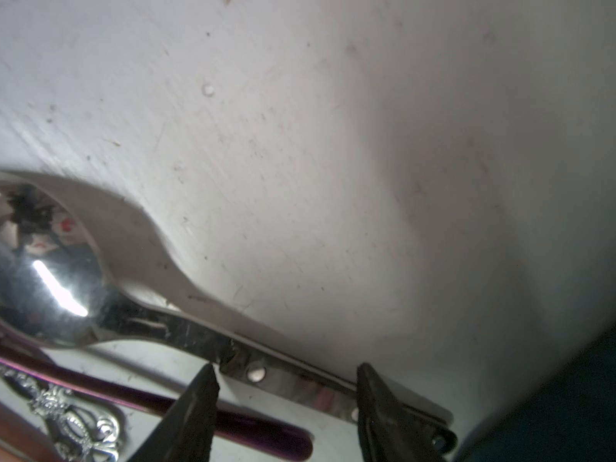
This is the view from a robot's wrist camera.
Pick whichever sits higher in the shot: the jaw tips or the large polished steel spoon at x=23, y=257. the large polished steel spoon at x=23, y=257
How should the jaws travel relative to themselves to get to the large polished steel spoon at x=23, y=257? left 0.083 m, then up 0.044 m, then forward 0.007 m
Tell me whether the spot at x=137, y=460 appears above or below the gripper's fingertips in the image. below
